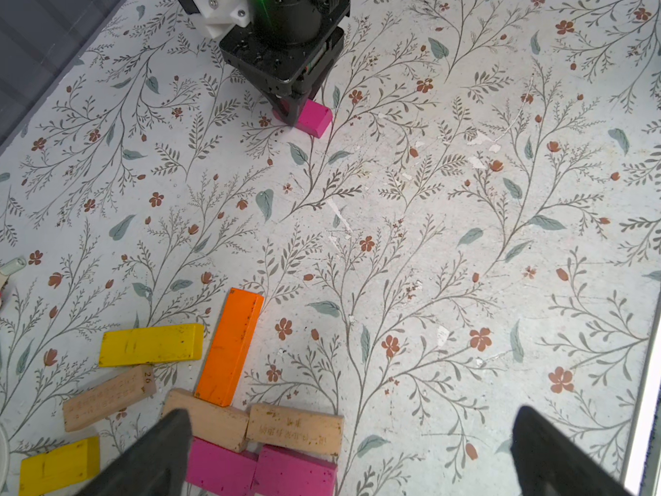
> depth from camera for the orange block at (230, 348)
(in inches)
The estimated depth of the orange block at (230, 348) from the camera is 11.0 in.
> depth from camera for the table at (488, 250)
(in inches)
The estimated depth of the table at (488, 250) from the camera is 11.4 in.
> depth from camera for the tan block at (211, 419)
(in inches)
The estimated depth of the tan block at (211, 419) from the camera is 10.4 in.
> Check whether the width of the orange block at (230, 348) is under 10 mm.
no
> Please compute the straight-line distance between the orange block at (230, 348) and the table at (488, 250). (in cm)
A string stretched from the orange block at (230, 348) to the table at (488, 250) would measure 23.7 cm.
